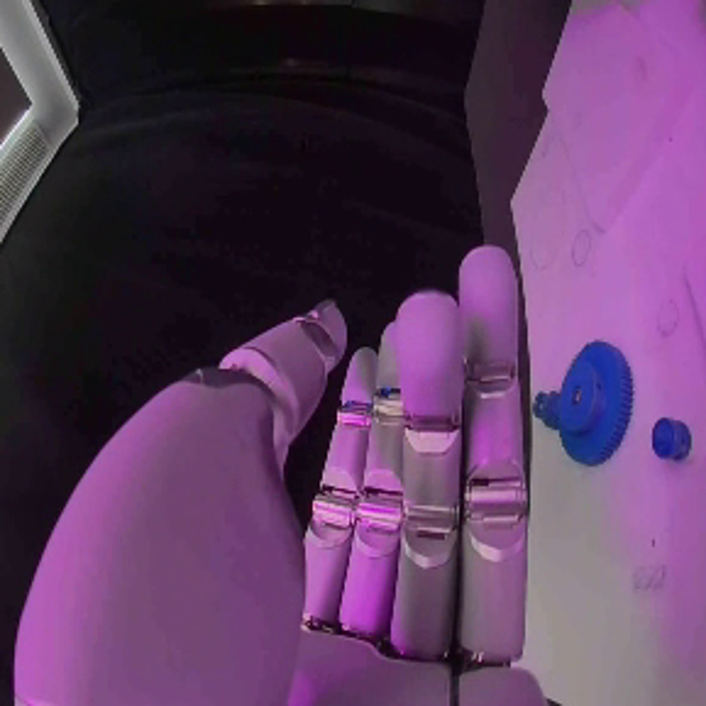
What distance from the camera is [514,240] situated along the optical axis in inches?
13.83

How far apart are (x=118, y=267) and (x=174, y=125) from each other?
0.525 meters

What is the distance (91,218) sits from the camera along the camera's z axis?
83.1cm

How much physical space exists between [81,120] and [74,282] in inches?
36.14

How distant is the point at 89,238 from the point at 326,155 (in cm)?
73.6

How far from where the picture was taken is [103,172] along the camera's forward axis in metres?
0.921

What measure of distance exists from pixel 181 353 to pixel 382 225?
21.11 inches

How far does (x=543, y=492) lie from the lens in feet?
0.749

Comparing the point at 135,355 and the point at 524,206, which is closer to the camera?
the point at 524,206

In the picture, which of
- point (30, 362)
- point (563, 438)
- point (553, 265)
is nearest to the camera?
point (563, 438)

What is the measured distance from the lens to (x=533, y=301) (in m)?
0.298

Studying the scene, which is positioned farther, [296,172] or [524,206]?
[296,172]

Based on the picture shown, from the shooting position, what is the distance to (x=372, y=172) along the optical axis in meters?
0.907

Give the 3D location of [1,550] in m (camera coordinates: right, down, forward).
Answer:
(-0.843, 0.350, 0.435)

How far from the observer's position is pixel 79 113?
1131 mm

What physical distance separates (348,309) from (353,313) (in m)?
0.014

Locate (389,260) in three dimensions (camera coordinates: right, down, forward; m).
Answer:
(0.089, -0.175, 0.795)

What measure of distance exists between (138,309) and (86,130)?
3.282 feet

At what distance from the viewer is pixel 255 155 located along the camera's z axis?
915 millimetres

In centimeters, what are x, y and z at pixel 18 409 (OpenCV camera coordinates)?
(-86.7, 7.4, 57.6)

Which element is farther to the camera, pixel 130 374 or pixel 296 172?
pixel 296 172

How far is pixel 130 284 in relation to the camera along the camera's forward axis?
72.9 cm

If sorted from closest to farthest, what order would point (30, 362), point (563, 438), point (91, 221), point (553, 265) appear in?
1. point (563, 438)
2. point (553, 265)
3. point (30, 362)
4. point (91, 221)
